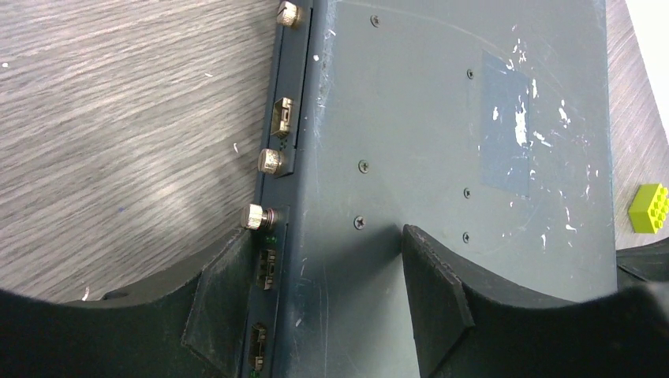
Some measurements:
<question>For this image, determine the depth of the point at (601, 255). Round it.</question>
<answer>~27 cm.</answer>
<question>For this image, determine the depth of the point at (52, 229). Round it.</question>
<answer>~12 cm.</answer>
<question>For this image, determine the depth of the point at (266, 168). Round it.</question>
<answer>~14 cm.</answer>
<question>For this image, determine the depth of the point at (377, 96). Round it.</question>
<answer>~15 cm.</answer>
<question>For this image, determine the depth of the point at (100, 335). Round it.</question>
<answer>~5 cm.</answer>
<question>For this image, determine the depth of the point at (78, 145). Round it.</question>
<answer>~13 cm.</answer>
